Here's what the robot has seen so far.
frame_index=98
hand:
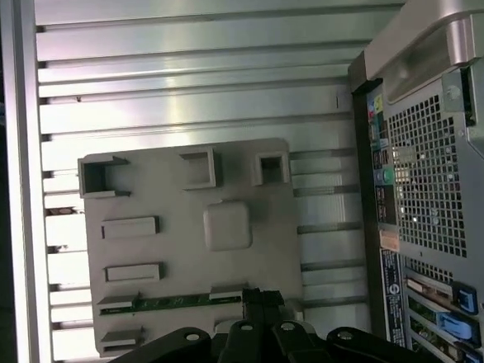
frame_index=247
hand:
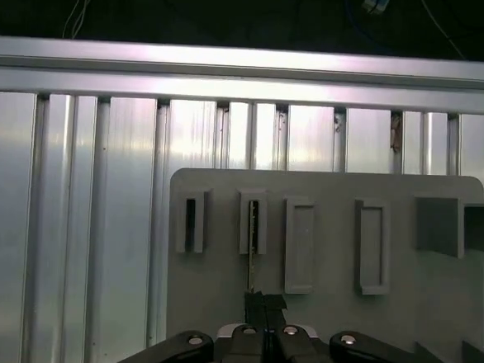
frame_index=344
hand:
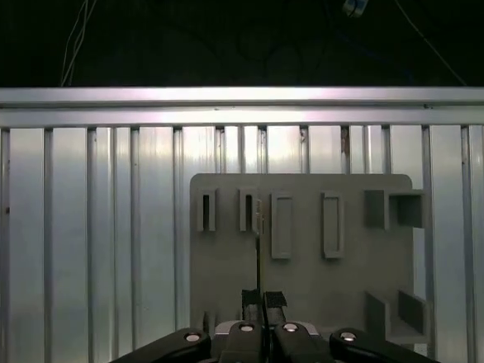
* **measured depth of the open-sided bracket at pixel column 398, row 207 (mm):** 303
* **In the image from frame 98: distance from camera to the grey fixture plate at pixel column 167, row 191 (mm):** 338
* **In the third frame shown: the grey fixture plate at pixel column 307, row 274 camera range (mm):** 299
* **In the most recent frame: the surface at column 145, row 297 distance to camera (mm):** 300
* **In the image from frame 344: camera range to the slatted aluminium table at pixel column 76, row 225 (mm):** 299
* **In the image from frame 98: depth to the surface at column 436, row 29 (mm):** 205
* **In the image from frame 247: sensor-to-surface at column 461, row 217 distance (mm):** 176
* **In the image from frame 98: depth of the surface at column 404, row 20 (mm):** 230
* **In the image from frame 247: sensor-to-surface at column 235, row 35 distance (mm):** 1064
